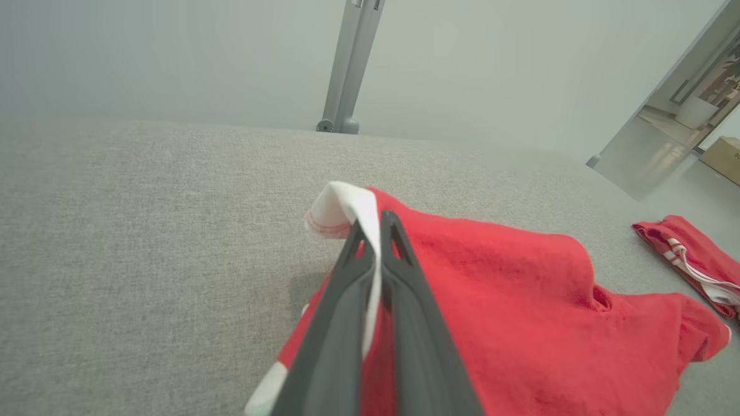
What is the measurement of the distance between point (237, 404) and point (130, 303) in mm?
76

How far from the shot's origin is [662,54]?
774mm

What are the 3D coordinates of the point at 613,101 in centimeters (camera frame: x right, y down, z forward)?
(70.0, -30.7, 85.6)

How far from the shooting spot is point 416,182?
0.31 m

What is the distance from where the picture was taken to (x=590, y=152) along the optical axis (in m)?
0.99

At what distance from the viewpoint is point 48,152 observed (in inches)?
8.07

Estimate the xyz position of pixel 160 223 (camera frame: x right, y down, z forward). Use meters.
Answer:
(-0.133, 0.010, 0.191)

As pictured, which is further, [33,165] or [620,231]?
[620,231]

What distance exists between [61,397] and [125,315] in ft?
0.13

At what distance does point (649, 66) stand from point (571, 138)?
10.28 inches

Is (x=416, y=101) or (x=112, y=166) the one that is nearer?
(x=112, y=166)

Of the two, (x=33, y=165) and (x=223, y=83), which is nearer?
(x=33, y=165)

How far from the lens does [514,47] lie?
678mm

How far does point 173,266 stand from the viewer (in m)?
0.17

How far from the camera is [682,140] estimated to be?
300.9 cm

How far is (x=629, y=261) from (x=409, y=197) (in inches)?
10.29

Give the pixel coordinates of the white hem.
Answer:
[342,208]

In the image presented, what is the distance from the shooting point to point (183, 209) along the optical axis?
0.668 feet
